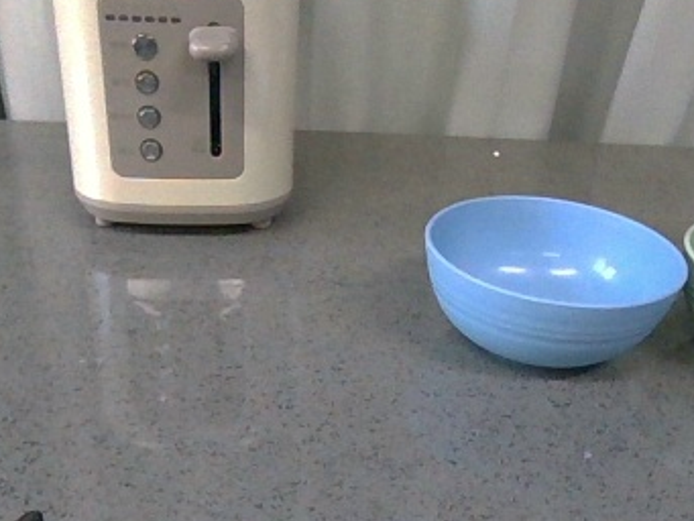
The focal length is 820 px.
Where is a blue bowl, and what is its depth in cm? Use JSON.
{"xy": [554, 283], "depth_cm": 48.3}
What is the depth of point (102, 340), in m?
0.438
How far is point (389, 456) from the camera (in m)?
0.366
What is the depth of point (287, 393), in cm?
40.2
